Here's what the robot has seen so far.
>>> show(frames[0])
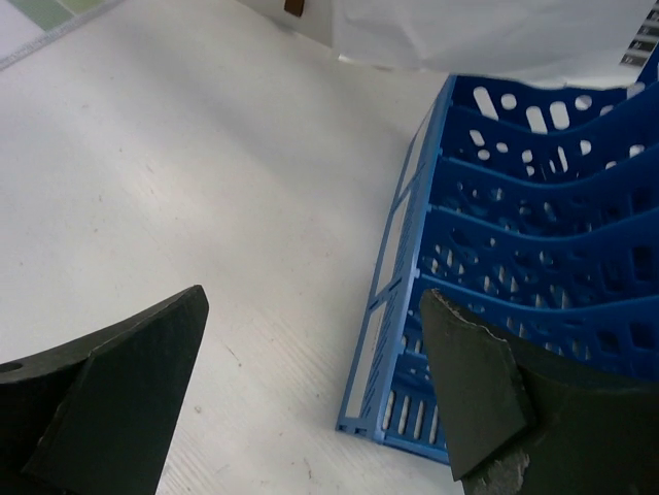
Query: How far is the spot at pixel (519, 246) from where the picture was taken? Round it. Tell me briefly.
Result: Depth: 30 centimetres.
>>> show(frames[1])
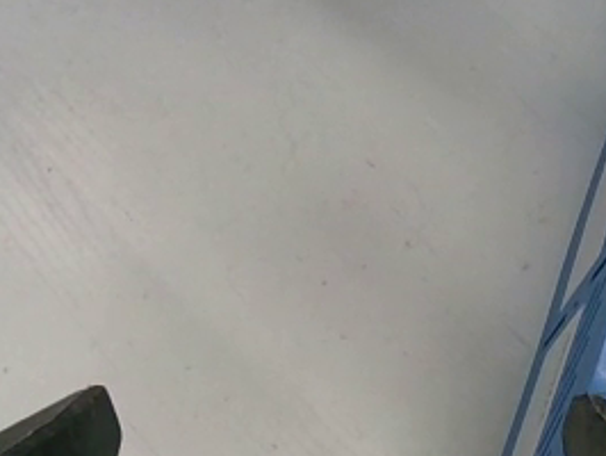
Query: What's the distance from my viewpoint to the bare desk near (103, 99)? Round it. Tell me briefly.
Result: Estimated at 40 centimetres.
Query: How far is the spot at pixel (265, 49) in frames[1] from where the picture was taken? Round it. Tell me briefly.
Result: Its depth is about 41 centimetres.
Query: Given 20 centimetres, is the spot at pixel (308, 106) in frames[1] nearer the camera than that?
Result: Nope
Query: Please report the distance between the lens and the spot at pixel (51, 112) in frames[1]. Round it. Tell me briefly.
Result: It's 39 centimetres away.
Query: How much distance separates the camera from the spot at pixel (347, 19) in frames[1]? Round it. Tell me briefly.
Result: About 41 centimetres.
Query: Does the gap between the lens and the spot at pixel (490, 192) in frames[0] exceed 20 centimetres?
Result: Yep
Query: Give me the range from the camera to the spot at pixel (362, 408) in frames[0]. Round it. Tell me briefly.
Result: Somewhere near 27 centimetres.
